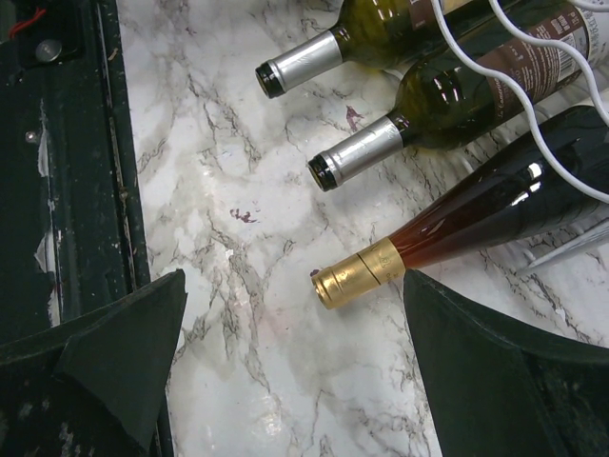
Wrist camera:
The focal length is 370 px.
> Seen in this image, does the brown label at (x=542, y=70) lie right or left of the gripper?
right
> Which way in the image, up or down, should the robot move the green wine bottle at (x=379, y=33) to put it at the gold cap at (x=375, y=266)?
down
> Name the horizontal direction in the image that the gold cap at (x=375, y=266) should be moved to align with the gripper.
left
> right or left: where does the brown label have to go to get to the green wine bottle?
left
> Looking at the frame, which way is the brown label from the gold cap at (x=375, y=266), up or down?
up
